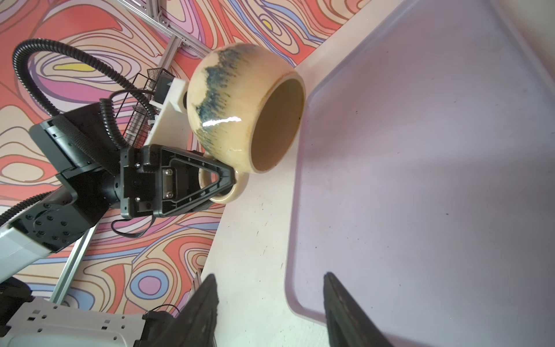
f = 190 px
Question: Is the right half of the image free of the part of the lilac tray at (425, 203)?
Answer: no

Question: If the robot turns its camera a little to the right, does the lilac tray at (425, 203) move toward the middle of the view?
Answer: yes

